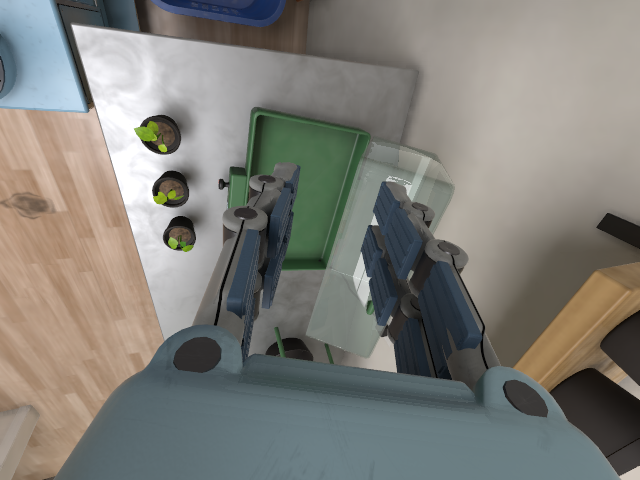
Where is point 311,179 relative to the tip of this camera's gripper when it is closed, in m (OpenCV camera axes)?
(-0.027, -0.131, 0.490)

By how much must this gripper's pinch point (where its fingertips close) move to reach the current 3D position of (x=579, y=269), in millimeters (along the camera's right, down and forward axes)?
(317, 43, 201)

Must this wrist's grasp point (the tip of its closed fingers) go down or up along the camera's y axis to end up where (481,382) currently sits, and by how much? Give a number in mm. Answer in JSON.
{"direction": "down", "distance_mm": 35}

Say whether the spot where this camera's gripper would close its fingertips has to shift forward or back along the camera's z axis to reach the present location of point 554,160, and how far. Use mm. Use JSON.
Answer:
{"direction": "forward", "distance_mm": 218}

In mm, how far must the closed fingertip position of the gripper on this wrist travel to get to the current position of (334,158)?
511

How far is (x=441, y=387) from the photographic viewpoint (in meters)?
0.056

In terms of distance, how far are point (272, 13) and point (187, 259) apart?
880mm

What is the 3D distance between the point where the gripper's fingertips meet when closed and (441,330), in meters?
0.081

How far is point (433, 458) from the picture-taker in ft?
0.134

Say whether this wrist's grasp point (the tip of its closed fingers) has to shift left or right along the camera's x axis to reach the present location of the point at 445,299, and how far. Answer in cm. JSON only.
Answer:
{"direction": "right", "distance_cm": 2.9}

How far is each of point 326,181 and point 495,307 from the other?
0.416 meters

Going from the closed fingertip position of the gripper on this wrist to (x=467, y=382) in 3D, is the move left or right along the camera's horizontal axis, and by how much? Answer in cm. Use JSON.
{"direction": "right", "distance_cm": 2.7}

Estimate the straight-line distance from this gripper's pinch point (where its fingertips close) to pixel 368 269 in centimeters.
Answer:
3.0

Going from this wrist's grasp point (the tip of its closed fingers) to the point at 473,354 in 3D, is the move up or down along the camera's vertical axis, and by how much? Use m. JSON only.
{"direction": "down", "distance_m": 0.034}

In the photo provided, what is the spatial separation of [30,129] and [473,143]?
1.584 metres

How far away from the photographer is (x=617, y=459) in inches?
7.45

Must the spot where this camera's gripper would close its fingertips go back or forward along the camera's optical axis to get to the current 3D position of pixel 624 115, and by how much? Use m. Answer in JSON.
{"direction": "forward", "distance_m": 0.152}

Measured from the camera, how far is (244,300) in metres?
0.066

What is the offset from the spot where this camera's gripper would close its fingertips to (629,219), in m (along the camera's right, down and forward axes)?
(0.327, -0.016, 0.155)

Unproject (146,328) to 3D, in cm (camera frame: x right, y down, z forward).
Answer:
(-115.2, 58.8, 186.2)
